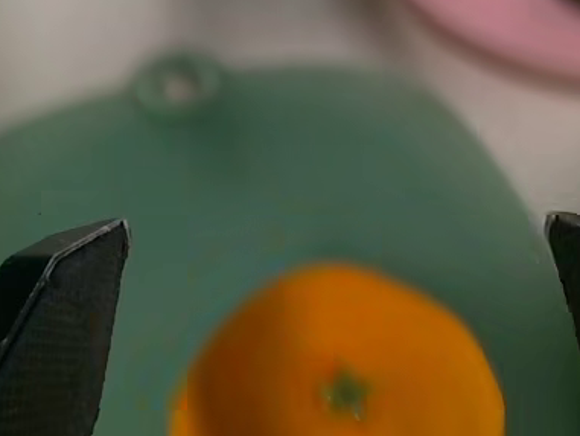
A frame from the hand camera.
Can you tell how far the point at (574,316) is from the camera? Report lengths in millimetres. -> 94
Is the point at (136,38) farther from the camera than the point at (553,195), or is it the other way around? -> point at (136,38)
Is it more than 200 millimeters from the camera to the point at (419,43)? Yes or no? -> yes
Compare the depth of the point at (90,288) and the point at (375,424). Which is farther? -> point at (375,424)
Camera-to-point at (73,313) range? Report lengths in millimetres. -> 77
